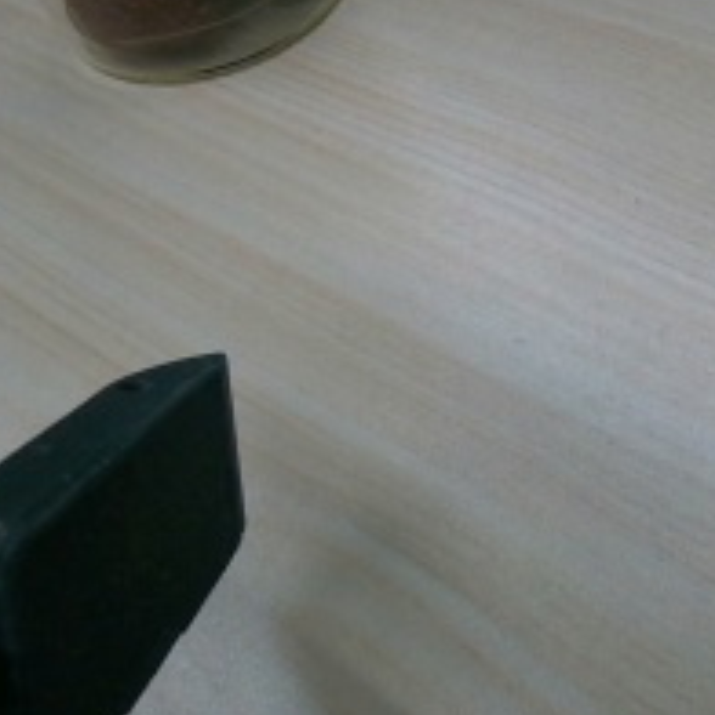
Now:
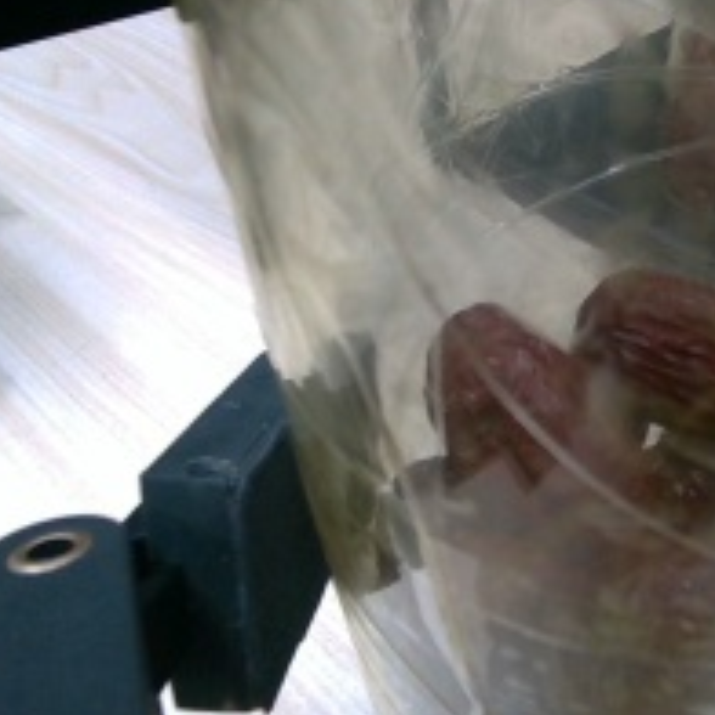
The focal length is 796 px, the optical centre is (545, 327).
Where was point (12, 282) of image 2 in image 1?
out of view
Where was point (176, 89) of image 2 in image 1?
out of view
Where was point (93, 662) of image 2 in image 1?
on the gripper
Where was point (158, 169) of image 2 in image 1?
out of view
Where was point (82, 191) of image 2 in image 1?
out of view
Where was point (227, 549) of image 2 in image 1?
moved
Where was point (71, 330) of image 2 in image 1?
out of view
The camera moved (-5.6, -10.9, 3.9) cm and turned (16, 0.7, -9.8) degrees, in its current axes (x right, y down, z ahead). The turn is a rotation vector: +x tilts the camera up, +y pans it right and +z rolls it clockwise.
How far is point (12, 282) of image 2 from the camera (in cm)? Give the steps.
In image 1: out of view, so can't triangulate
Depth ~ 25.5 cm
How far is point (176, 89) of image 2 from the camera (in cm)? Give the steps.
In image 1: out of view, so can't triangulate
Depth ~ 36.6 cm
